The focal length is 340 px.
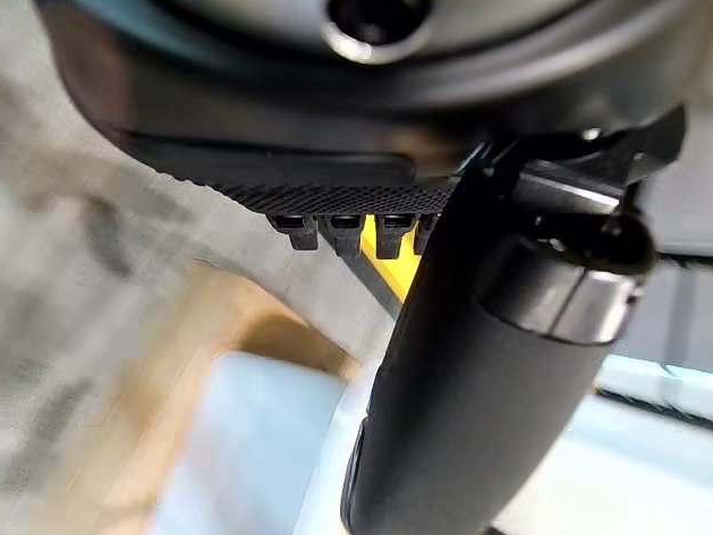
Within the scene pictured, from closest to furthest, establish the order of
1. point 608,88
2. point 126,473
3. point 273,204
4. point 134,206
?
point 608,88, point 273,204, point 126,473, point 134,206

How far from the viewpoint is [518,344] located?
5.9 cm

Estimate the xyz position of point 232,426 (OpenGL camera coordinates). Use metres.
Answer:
(-0.172, -0.223, -0.492)

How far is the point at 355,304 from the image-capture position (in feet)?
3.522

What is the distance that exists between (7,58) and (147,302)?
1.292 ft

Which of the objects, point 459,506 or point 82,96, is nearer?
point 82,96

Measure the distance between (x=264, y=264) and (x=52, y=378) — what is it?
0.411 m

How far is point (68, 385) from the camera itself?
0.582 metres

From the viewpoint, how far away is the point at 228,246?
0.756 meters

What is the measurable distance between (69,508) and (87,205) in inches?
17.81

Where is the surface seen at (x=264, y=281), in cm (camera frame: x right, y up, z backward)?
(-21.3, -3.4, -82.7)

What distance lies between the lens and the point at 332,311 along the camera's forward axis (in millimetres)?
1004

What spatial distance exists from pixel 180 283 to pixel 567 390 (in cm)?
73.5

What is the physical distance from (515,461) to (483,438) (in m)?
0.011

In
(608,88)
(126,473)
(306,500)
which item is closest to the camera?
(608,88)

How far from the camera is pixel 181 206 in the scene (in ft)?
2.237

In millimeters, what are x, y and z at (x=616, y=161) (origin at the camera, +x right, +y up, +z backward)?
(40, 16, -53)

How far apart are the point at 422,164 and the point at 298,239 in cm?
10.1

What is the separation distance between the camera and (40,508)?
1.791 ft

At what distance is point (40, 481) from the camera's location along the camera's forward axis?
0.562 metres

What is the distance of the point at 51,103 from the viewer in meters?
0.533

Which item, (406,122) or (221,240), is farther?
(221,240)

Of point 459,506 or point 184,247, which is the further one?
point 184,247
